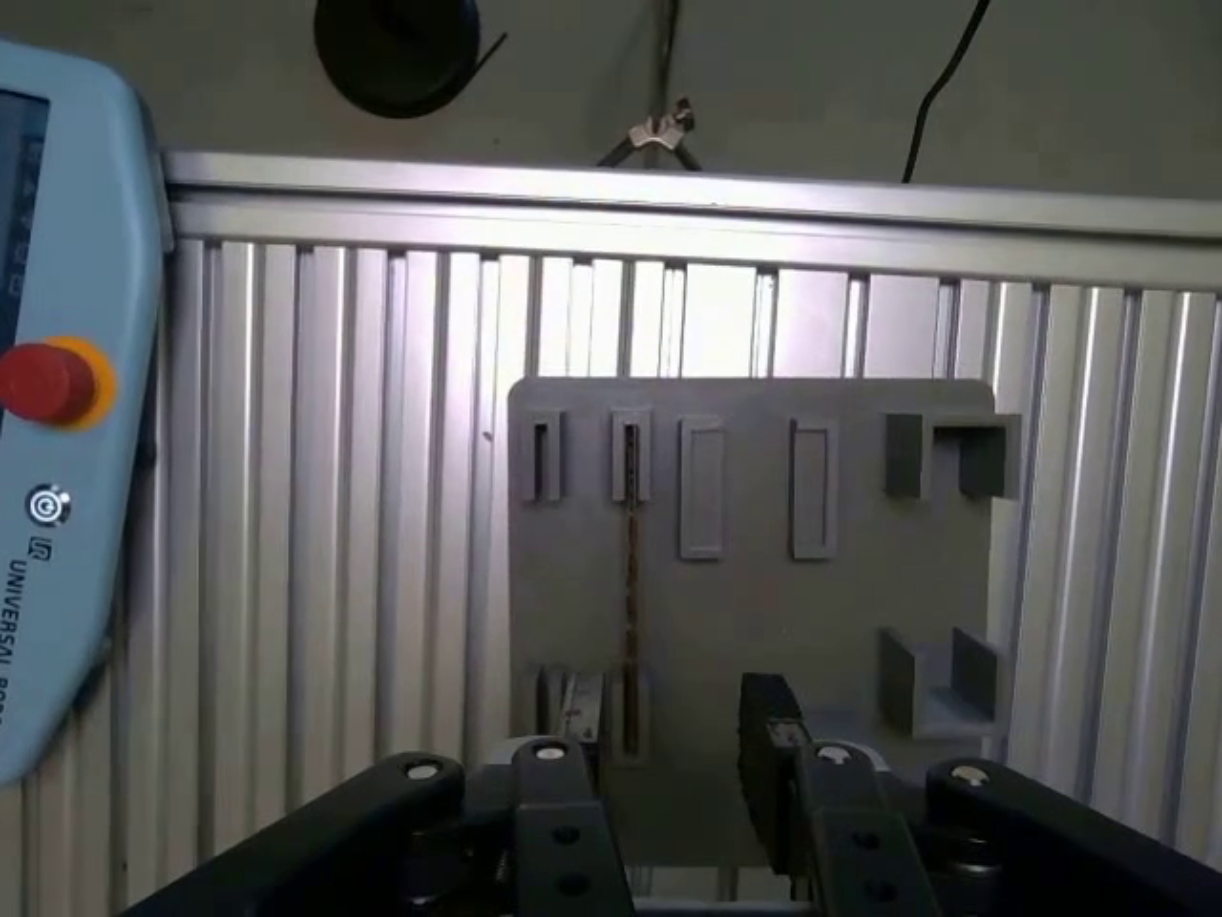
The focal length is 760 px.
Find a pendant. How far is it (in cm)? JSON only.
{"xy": [86, 230], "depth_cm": 28.7}
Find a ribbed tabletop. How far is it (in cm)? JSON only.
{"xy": [342, 480], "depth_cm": 32.8}
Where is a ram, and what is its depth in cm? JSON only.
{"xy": [629, 572], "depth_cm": 32.1}
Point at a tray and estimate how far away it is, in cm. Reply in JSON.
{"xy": [762, 633], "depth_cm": 32.5}
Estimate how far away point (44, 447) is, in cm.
29.3
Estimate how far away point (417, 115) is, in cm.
109.0
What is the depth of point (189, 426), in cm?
32.5
